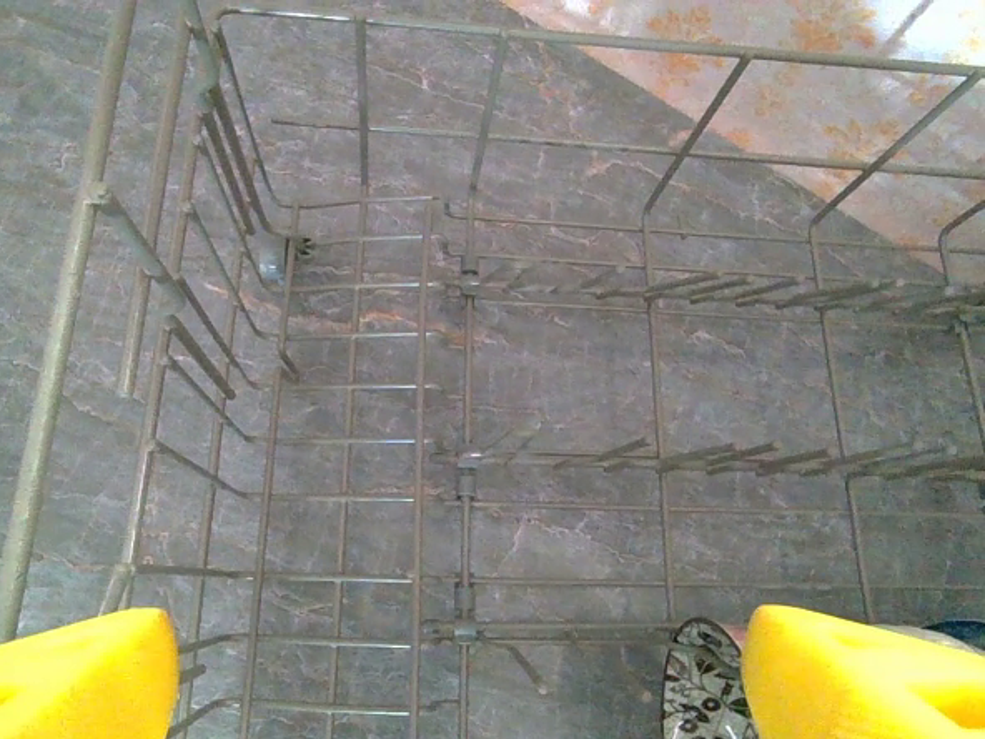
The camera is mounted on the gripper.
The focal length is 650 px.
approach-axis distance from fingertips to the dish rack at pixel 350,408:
0.273 metres.
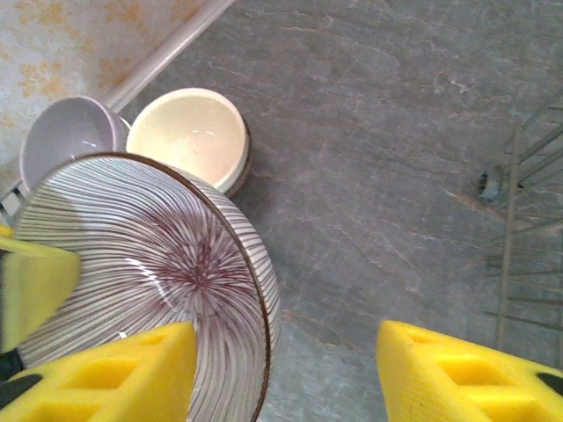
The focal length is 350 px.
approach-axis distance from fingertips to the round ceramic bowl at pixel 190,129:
0.300 metres.
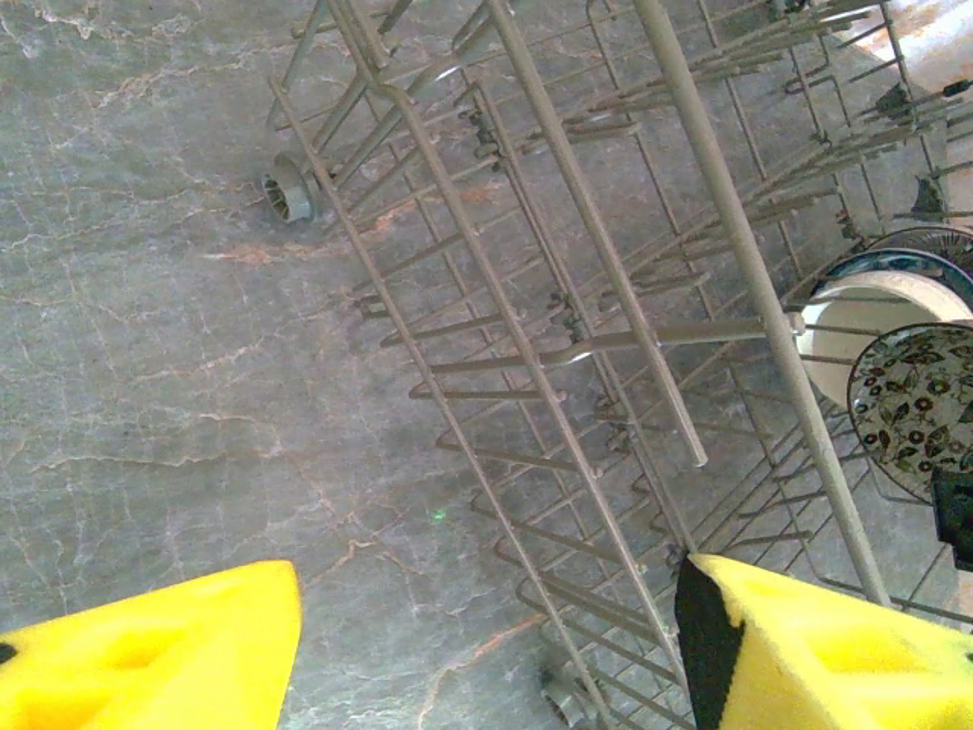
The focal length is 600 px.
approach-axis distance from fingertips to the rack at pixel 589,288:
0.322 metres.
